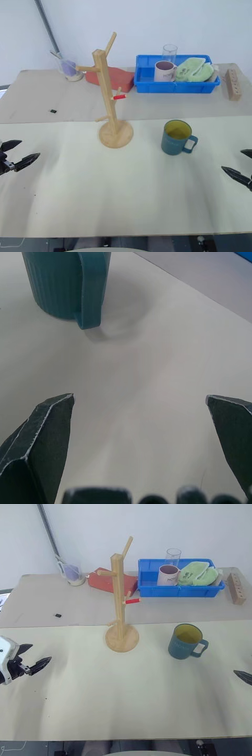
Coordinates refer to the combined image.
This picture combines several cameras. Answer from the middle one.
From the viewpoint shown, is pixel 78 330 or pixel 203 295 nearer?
pixel 78 330

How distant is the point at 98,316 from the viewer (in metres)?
0.18

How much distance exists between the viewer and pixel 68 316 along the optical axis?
201 millimetres

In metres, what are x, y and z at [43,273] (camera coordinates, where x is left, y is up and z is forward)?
(0.065, 0.083, 0.163)

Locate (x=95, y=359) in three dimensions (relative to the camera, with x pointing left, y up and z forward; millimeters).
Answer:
(28, 17, 192)

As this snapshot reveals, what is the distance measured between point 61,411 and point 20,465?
28 millimetres

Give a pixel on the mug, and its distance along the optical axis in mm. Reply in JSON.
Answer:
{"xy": [68, 283], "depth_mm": 168}

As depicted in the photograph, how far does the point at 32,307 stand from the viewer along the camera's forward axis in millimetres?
211

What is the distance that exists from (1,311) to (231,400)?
215 millimetres

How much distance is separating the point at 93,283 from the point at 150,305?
0.11 m

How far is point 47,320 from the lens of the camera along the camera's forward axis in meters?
0.21

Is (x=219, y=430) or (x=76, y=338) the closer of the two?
(x=219, y=430)

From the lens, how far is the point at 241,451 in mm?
75

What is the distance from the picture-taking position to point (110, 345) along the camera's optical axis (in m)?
0.20

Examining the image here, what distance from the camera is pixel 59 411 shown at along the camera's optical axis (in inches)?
3.18

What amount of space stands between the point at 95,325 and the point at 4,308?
96mm

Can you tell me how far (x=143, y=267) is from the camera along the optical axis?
0.937 feet

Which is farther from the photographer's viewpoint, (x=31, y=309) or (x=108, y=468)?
(x=31, y=309)
